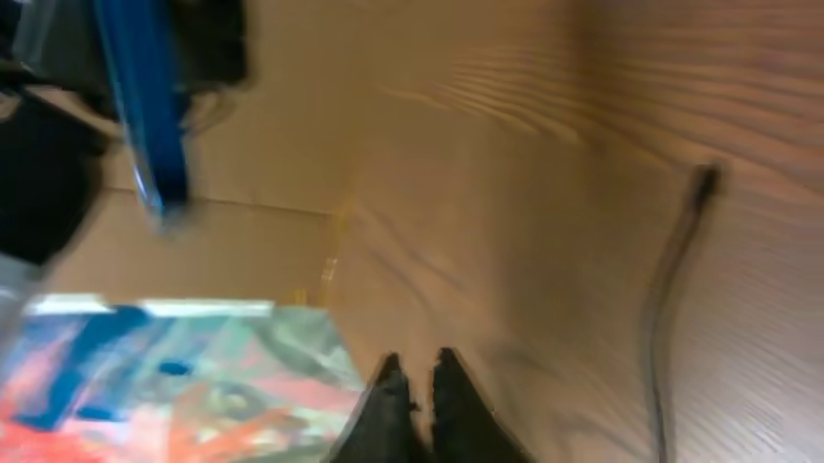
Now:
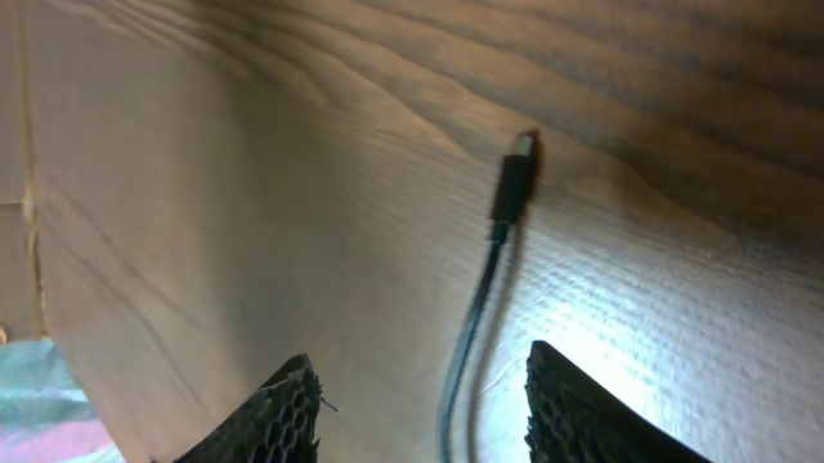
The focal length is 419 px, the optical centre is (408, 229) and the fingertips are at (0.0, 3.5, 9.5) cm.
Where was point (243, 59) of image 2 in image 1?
[533, 124]
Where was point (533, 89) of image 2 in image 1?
[723, 135]
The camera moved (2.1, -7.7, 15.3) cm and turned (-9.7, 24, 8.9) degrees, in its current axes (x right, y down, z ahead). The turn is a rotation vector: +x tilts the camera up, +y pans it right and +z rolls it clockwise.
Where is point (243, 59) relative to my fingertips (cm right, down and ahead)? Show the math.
Match in image 1: (533, 124)
Lens distortion: small
With the camera's turn undone = (533, 124) rotated by (9.7, -24, -8.9) degrees = (332, 43)
Shift in x = 332 - 243 = 89 px
Pixels from centre = 332 - 408 = -76 px
Depth = (focal length * move right - pixels from centre * move ahead) / shift = (419 * 2.1 - (-76) * 15.3) / 89 = (879.9 - (-1162.8)) / 89 = 2042.7 / 89 = 23.0 cm
Right of the camera = (x - centre x) * depth / focal length = (243 - 408) * 23.0 / 419 = -9.1 cm
Down from the camera = (y - centre y) * depth / focal length = (59 - 229) * 23.0 / 419 = -9.3 cm
From the fingertips = (right, down, depth) - fingertips = (-9.1, -9.3, 23.0) - (0.0, 3.5, 9.5) = (-9.1, -12.8, 13.5) cm
If I closed now, would that point be between the fingertips? no
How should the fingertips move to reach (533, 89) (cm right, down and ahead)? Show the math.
Match in image 1: (723, 135)
Lens distortion: small, but the point shifts too little to triangulate reliably
Depth ≈ 13.6 cm
Right of the camera = (x - centre x) * depth / focal length = (533 - 408) * 13.6 / 419 = 4.1 cm
Down from the camera = (y - centre y) * depth / focal length = (89 - 229) * 13.6 / 419 = -4.5 cm
From the fingertips = (right, down, depth) - fingertips = (4.1, -4.5, 13.6) - (0.0, 3.5, 9.5) = (4.1, -8.0, 4.1) cm
If I closed now, would that point be between the fingertips? no
